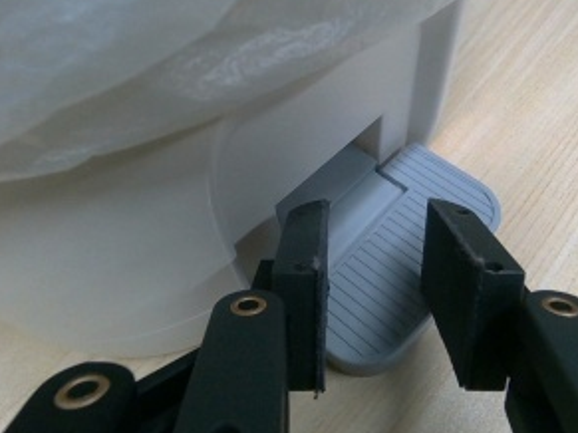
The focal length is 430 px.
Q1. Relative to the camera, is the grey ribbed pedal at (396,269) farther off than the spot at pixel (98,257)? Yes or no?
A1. yes

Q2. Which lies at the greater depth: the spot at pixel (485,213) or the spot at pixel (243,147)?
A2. the spot at pixel (485,213)

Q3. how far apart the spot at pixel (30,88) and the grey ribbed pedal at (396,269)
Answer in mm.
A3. ~87 millimeters

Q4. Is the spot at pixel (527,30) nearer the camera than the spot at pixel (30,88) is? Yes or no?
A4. no

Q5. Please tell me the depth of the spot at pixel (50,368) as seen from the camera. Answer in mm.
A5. ~124 millimeters

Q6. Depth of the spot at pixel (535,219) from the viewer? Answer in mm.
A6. ~125 millimeters

